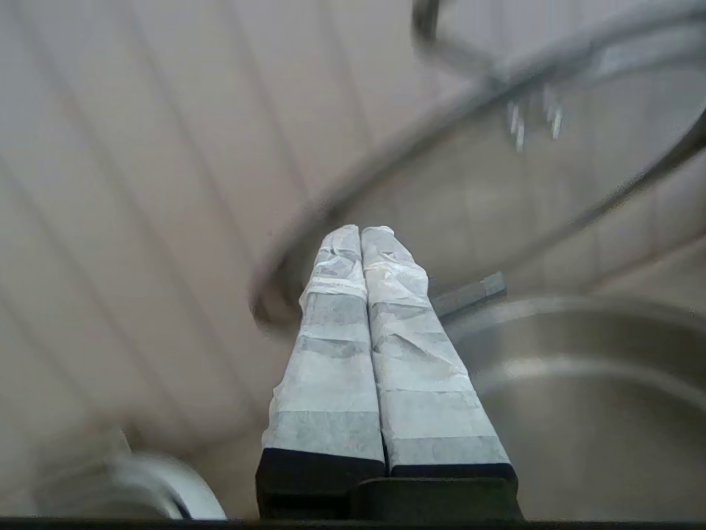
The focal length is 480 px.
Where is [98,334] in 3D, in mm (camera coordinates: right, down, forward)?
(-259, 71, 465)

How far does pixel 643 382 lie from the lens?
42.1cm

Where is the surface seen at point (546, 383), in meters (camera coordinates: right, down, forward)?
(0.177, 0.109, 0.450)

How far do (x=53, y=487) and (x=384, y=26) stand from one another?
54.0 centimetres

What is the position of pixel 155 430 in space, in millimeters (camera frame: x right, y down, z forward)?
(-227, 190, 531)

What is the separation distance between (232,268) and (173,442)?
23.5cm

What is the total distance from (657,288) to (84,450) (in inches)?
24.98

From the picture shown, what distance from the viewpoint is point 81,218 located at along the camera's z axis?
41.6cm

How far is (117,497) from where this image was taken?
16.39 inches

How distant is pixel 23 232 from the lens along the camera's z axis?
0.407 metres

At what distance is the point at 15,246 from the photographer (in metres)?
0.410

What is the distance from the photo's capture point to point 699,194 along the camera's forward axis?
0.551 m

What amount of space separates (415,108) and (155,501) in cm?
42.4

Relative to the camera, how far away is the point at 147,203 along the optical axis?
1.401 ft

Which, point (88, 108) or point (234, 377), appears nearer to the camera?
point (88, 108)

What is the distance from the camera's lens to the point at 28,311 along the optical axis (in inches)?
17.16

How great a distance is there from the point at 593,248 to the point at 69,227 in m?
0.538

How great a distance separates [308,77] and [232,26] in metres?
0.075

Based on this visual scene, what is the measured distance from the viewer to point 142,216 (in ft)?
1.413
